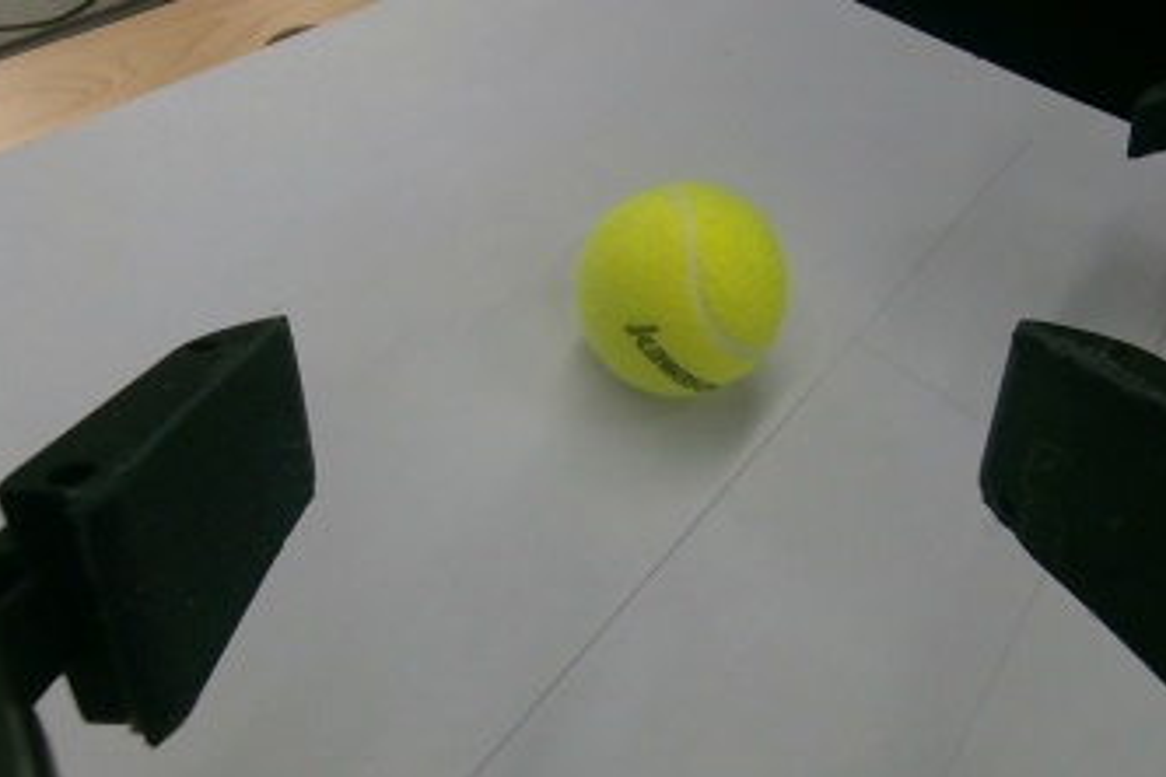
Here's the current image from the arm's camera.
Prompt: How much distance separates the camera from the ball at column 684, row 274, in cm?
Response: About 21.3 centimeters

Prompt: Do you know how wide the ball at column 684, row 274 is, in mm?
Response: About 61 millimeters

